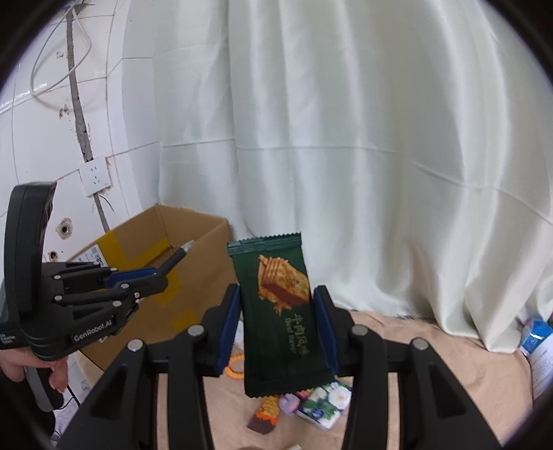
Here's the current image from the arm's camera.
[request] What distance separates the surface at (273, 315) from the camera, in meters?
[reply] 0.106 meters
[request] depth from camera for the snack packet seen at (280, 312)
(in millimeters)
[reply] 106 millimeters
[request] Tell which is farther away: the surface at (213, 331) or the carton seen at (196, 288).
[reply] the carton seen at (196, 288)
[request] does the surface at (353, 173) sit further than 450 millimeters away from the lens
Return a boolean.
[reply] false
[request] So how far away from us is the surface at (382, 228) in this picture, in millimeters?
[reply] 322 millimeters
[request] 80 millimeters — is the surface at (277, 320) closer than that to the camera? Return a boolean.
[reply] false
